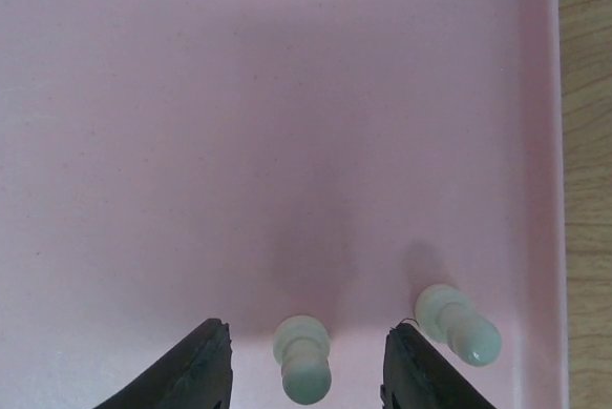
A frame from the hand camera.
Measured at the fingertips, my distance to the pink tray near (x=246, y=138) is six centimetres.
